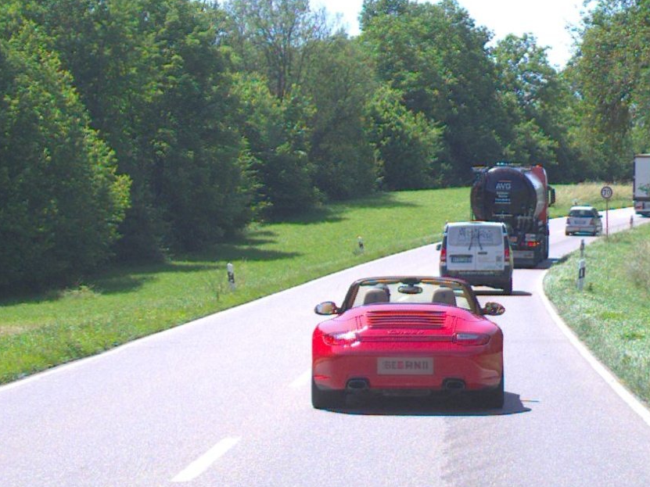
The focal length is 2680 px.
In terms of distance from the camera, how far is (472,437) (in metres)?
22.1

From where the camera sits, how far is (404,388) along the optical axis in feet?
78.9

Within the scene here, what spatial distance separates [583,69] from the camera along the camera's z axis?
65.8 m

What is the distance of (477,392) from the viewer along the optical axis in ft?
80.1

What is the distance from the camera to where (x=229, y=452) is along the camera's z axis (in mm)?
20364

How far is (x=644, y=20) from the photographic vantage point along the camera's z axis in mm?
68768

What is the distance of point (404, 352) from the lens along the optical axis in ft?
78.9

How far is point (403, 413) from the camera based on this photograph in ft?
81.0

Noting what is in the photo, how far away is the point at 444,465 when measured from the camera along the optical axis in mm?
19084

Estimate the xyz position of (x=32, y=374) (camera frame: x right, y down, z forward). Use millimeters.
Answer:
(-3588, 1601, 33139)
